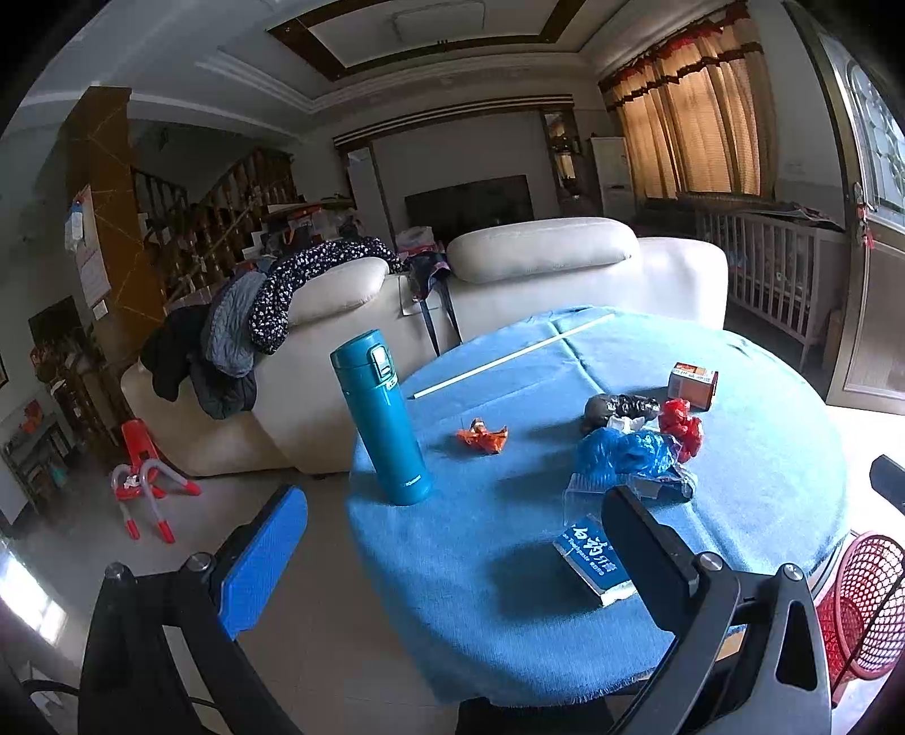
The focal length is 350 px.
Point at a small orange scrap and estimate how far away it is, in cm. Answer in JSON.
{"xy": [479, 437], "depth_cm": 49.4}
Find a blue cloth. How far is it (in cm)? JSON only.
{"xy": [495, 618], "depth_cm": 27.3}
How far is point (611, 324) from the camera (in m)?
0.801
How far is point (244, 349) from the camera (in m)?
0.893
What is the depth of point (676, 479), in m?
0.323
